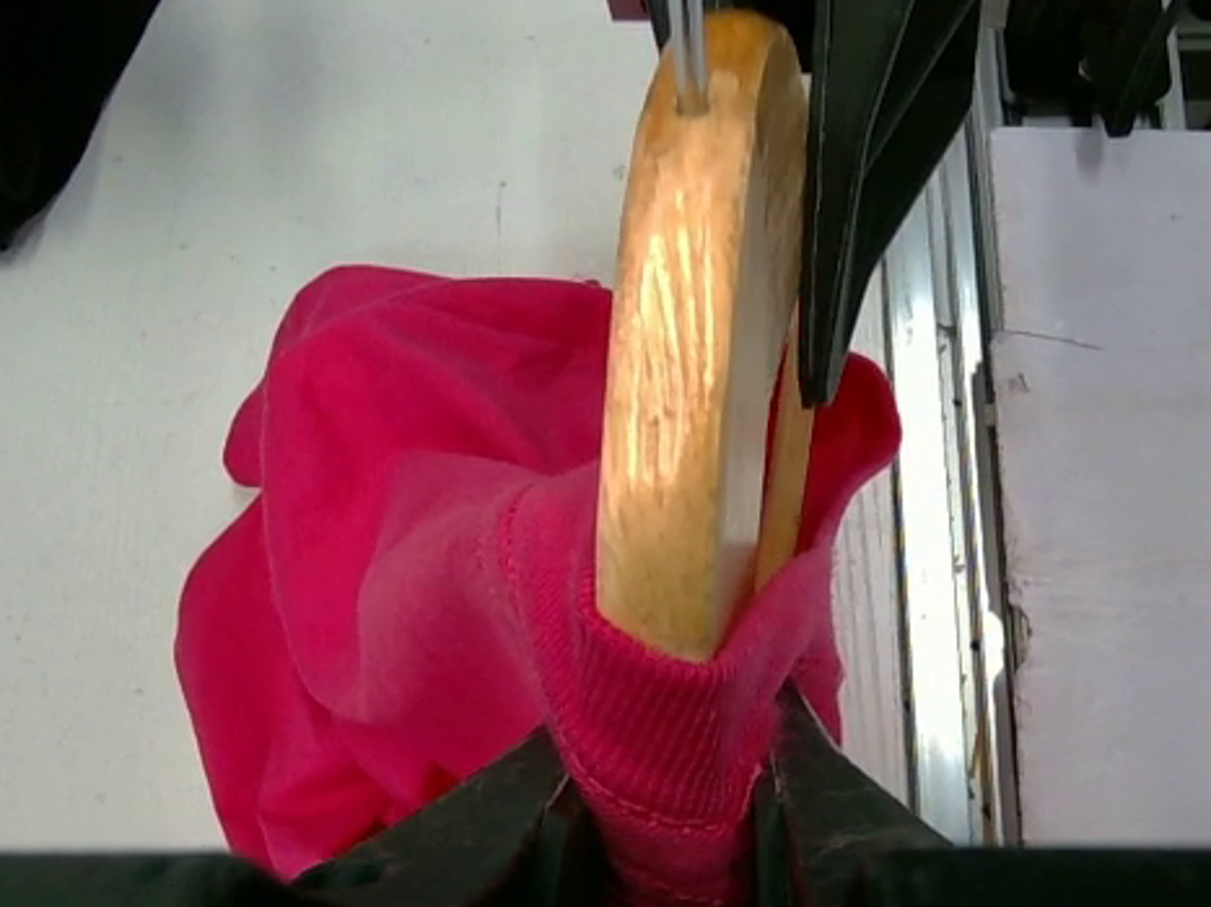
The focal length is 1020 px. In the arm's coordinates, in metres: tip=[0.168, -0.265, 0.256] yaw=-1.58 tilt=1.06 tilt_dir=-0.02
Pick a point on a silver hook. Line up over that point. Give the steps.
Silver hook: at (685, 16)
Where the gripper would land: (690, 691)
Gap right in the image ≈ -0.001 m
Gap up in the image ≈ 0.069 m
Image right, in the arm's axes = (cos(yaw), sin(yaw)) = (cos(-1.58), sin(-1.58)) = (-0.009, -1.000)
Image up, in the arm's axes = (-sin(yaw), cos(yaw)) = (1.000, -0.009)
Move = gap right × image right + gap up × image up = -0.001 × (-0.009, -1.000) + 0.069 × (1.000, -0.009) = (0.069, 0.000) m
Target = tip + move = (0.168, -0.265) + (0.069, 0.000) = (0.237, -0.265) m
Length of the move = √(0.069² + 0.000²) = 0.069 m
Lined up already (within 0.02 m)? 0.069 ≥ 0.02, so no
